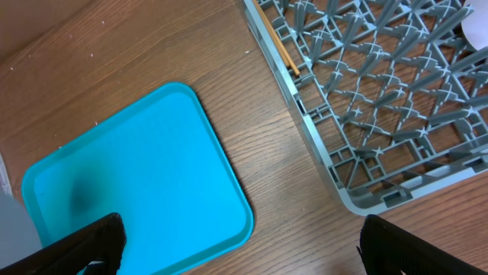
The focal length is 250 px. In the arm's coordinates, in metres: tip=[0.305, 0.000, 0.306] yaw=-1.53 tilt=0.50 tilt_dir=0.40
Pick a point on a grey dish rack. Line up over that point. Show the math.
Grey dish rack: pixel (386, 84)
Going straight down, the gripper lands at: (279, 165)
Offset right in the image ≈ 0.158 m
Offset up in the image ≈ 0.125 m
Image right, in the arm's axes = (cos(yaw), sin(yaw)) = (cos(-1.53), sin(-1.53)) = (0.041, -0.999)
Image up, in the arm's axes = (-sin(yaw), cos(yaw)) = (0.999, 0.041)
Move = offset right * image right + offset up * image up = 0.158 * (0.041, -0.999) + 0.125 * (0.999, 0.041) = (0.131, -0.153) m
New position = tip + move = (0.305, 0.000) + (0.131, -0.153) = (0.436, -0.153) m
Distance to move = sqrt(0.131^2 + (-0.153)^2) = 0.201 m
Lined up before moving (within 0.02 m)? 0.201 >= 0.02, so no
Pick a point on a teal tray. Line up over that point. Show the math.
Teal tray: pixel (145, 169)
Going straight down, the gripper lands at: (279, 165)
Offset right in the image ≈ -0.244 m
Offset up in the image ≈ -0.012 m
Image right, in the arm's axes = (cos(yaw), sin(yaw)) = (cos(-1.53), sin(-1.53)) = (0.041, -0.999)
Image up, in the arm's axes = (-sin(yaw), cos(yaw)) = (0.999, 0.041)
Move = offset right * image right + offset up * image up = -0.244 * (0.041, -0.999) + (-0.012) * (0.999, 0.041) = (-0.022, 0.243) m
New position = tip + move = (0.305, 0.000) + (-0.022, 0.243) = (0.283, 0.243) m
Distance to move = sqrt((-0.022)^2 + 0.243^2) = 0.244 m
Lined up before moving (within 0.02 m)? 0.244 >= 0.02, so no
